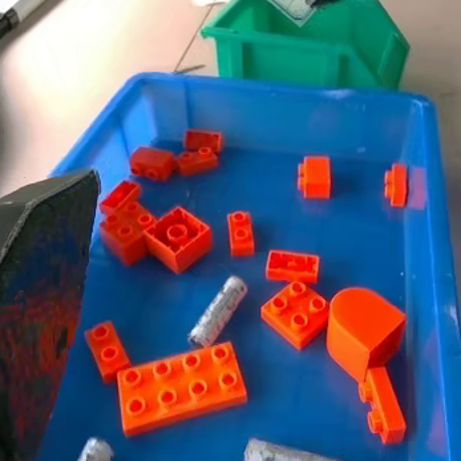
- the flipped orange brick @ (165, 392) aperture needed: 3.0 centimetres
